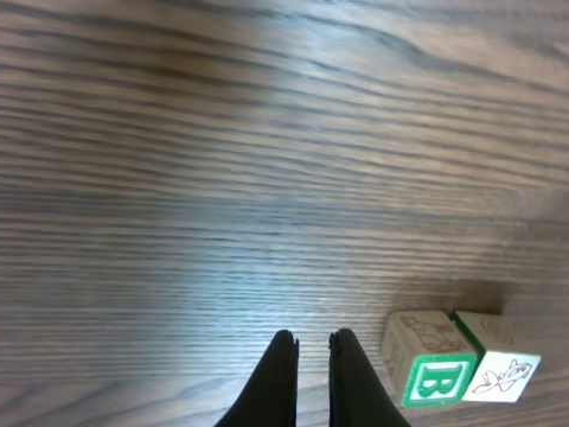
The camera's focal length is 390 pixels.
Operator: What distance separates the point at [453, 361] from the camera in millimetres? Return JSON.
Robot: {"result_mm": 157}
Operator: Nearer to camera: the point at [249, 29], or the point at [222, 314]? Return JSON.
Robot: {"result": "point at [249, 29]"}
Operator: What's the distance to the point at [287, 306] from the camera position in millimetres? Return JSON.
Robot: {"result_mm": 173}
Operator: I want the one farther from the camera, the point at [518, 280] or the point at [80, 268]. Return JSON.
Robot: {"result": "point at [518, 280]"}
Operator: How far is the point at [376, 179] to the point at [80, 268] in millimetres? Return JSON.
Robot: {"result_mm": 122}
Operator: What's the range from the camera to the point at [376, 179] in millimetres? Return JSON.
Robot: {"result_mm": 154}
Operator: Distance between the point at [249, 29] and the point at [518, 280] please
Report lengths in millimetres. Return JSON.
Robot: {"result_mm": 169}
